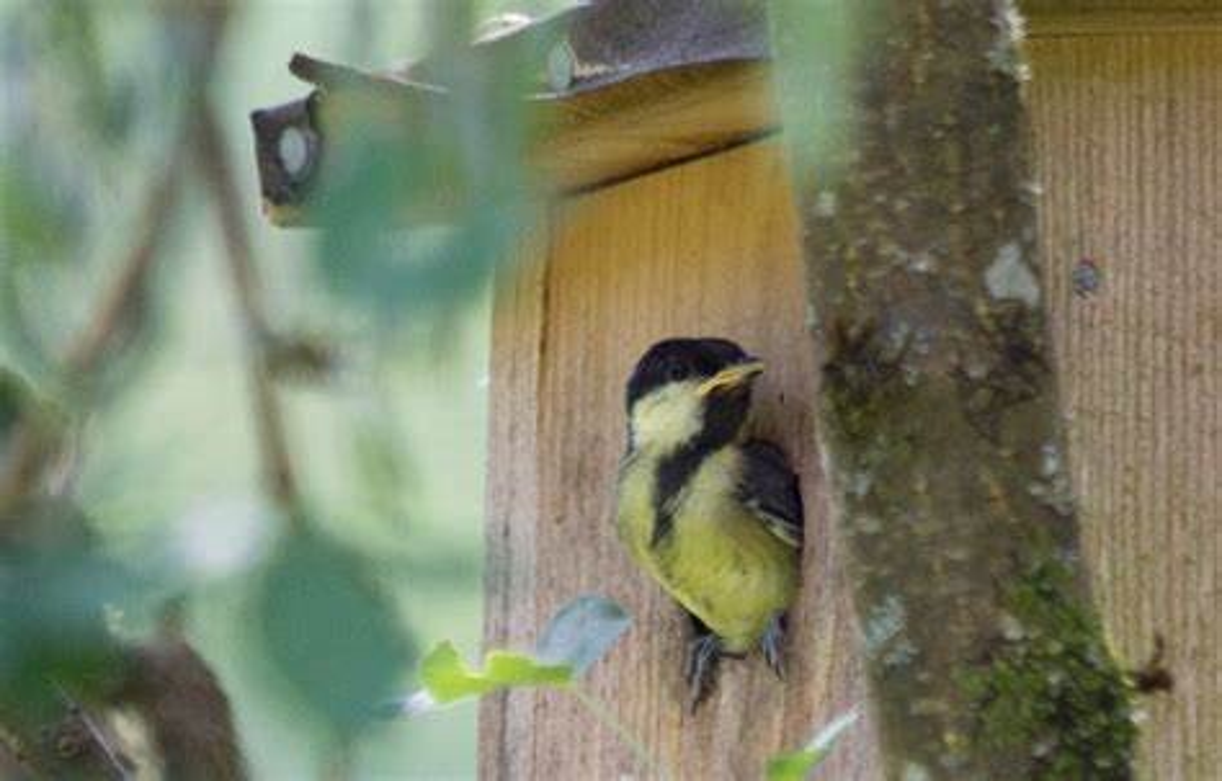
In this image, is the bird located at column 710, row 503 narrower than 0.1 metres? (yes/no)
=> Yes
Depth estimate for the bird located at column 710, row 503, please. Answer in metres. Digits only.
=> 1.21
